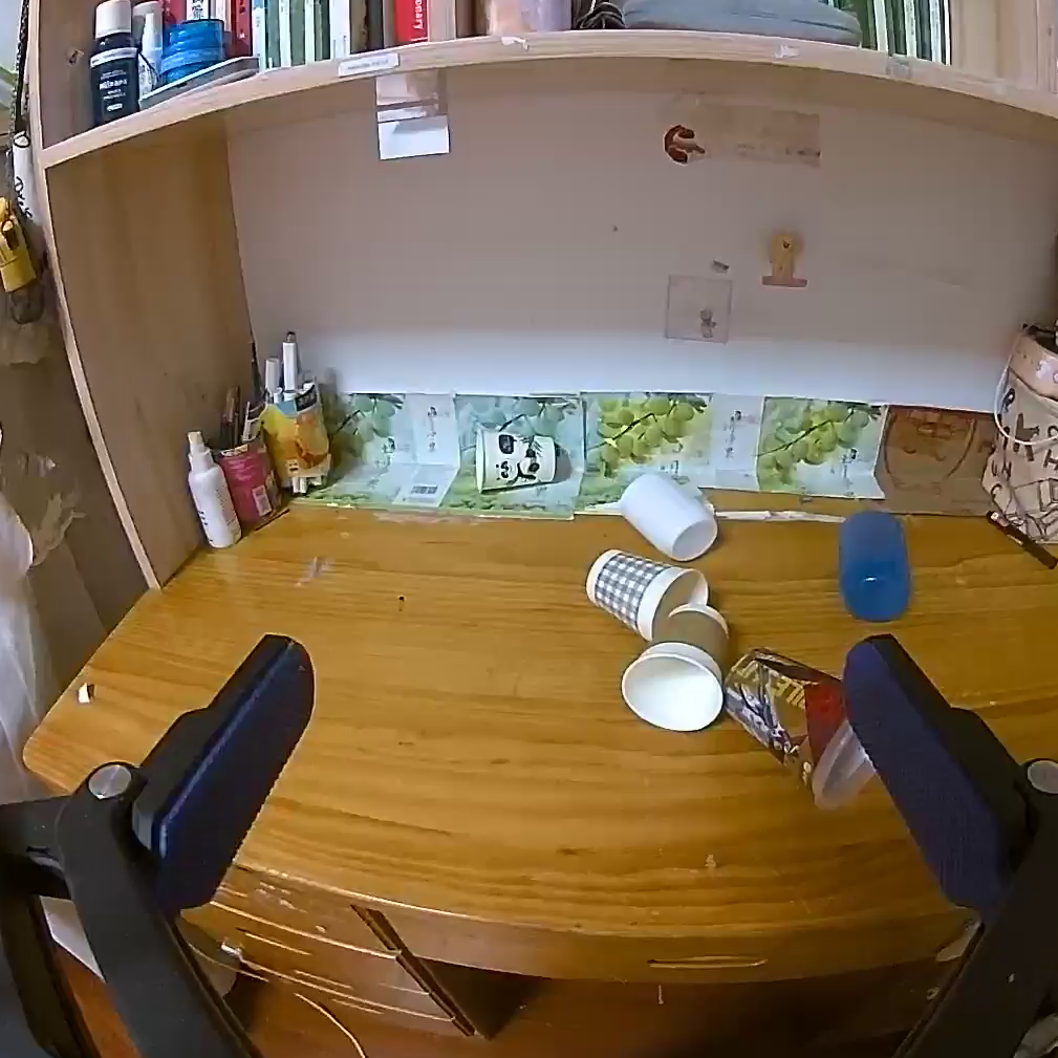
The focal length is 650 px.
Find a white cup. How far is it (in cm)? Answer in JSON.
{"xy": [661, 510], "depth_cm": 61.6}
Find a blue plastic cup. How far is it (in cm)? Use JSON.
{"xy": [870, 539], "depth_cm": 54.9}
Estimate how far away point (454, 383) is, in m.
0.752
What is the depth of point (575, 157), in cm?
61.8
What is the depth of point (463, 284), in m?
0.695
